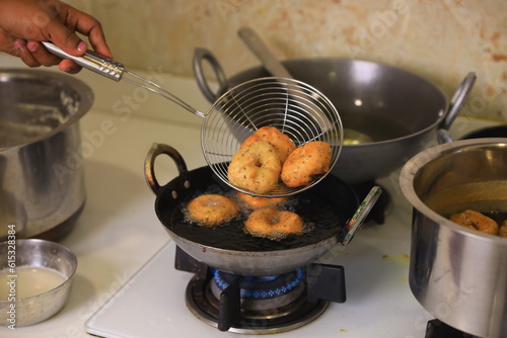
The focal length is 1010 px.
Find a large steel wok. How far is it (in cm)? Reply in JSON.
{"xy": [364, 107], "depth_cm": 160.5}
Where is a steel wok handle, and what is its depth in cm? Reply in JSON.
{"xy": [458, 100], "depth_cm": 145.3}
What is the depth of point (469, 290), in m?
1.135
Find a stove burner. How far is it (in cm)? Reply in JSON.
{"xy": [261, 296], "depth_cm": 131.4}
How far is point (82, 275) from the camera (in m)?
1.393
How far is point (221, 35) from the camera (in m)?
1.739
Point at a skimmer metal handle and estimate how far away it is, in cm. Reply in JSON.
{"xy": [91, 62], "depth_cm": 133.6}
